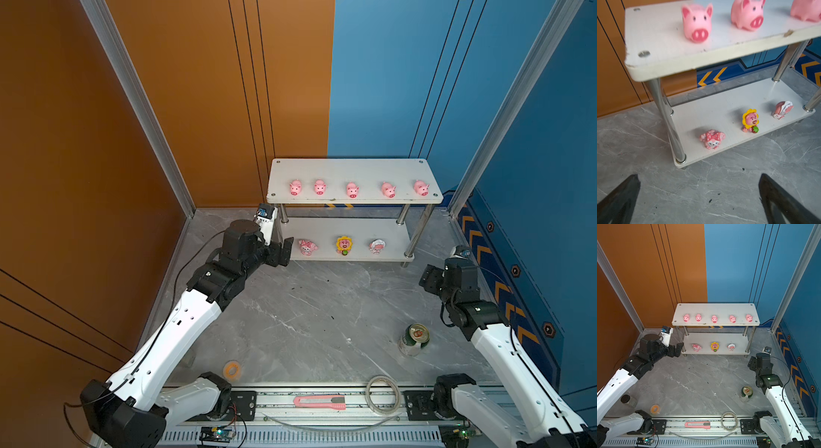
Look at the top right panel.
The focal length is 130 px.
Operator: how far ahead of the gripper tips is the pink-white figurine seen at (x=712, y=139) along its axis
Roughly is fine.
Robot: approximately 191 mm
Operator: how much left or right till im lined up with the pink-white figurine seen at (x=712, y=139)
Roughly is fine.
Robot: right 39 mm
